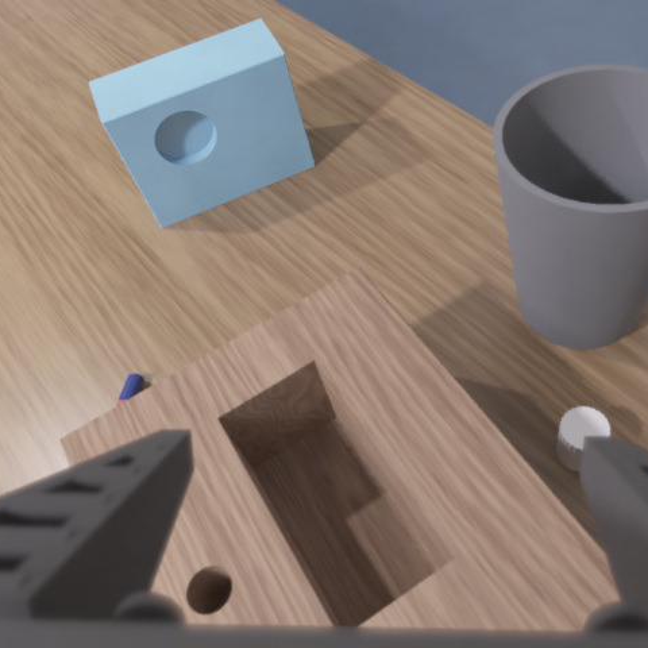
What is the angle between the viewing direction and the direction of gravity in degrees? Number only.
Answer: 38
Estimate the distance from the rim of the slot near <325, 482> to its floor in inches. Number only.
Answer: 1.5
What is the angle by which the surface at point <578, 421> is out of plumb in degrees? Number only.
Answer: 90
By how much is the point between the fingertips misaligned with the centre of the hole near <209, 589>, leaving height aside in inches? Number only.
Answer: 2.3
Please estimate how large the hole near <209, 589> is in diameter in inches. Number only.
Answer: 0.5
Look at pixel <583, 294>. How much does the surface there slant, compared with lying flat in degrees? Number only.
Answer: 83
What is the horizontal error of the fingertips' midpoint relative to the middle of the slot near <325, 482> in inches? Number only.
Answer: 1.7
